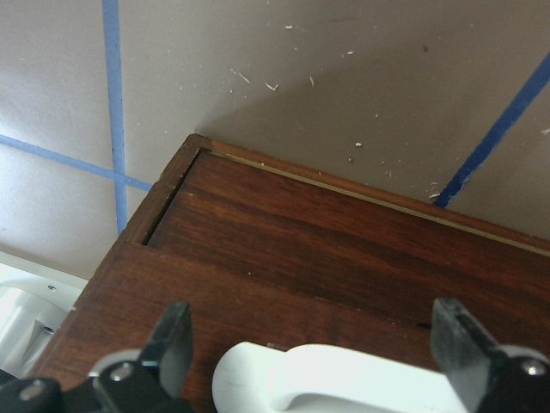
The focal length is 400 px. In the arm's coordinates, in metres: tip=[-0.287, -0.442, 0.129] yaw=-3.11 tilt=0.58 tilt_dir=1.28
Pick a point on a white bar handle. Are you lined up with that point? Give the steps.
White bar handle: at (344, 379)
Where the gripper would land: (345, 124)
Gap right in the picture ≈ 0.018 m
Gap up in the picture ≈ -0.042 m
Picture right, in the arm's axes = (cos(yaw), sin(yaw)) = (cos(-3.11), sin(-3.11)) = (-1.000, -0.032)
Picture up, in the arm's axes = (-sin(yaw), cos(yaw)) = (0.032, -1.000)
Move = gap right × picture right + gap up × picture up = 0.018 × (-1.000, -0.032) + (-0.042) × (0.032, -1.000) = (-0.019, 0.041) m
Target = tip + move = (-0.287, -0.442) + (-0.019, 0.041) = (-0.306, -0.401) m
Distance to move = √((-0.019)² + 0.041²) = 0.045 m
Lined up (within 0.02 m)? 0.045 ≥ 0.02, so no
